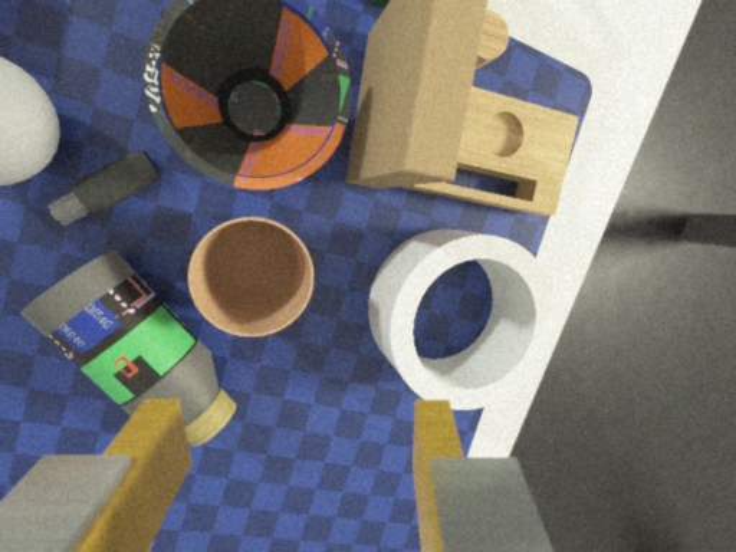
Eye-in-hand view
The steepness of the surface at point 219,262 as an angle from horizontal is 0°.
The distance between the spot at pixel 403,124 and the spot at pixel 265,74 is 10.7 cm.
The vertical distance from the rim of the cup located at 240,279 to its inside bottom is 5.5 cm.
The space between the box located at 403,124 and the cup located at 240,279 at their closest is 4.3 cm.
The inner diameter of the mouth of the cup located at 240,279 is 5.3 cm.
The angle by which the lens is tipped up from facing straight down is 17°.
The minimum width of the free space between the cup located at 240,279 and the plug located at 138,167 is 4.0 cm.
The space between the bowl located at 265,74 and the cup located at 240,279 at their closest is 1.3 cm.
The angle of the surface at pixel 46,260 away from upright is 90°.
